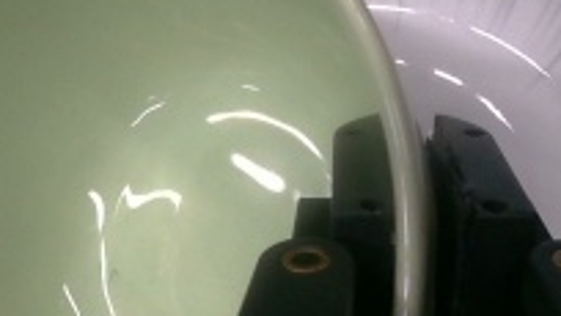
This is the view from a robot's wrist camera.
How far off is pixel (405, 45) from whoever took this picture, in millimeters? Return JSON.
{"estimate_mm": 178}
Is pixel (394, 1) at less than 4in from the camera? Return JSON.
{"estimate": false}
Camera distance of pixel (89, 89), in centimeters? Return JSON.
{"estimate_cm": 17.2}
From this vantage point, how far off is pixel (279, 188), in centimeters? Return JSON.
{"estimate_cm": 16.5}
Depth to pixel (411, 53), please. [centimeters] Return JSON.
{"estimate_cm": 17.7}
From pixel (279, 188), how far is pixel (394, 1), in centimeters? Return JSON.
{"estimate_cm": 6.7}
